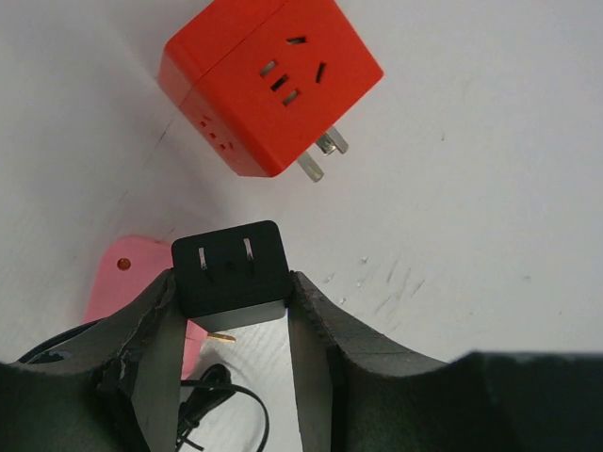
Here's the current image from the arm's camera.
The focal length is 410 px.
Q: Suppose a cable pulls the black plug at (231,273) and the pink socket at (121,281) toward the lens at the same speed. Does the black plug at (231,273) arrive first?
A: yes
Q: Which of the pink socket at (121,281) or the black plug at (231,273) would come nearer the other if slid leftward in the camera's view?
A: the black plug
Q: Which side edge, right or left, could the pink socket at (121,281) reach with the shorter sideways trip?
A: left
